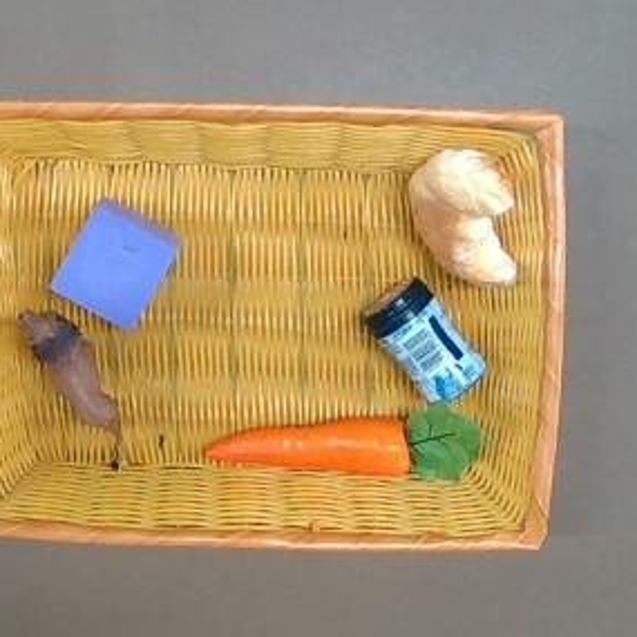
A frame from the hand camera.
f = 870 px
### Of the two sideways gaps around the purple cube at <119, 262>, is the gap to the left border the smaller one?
yes

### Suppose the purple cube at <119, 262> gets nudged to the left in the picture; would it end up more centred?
no

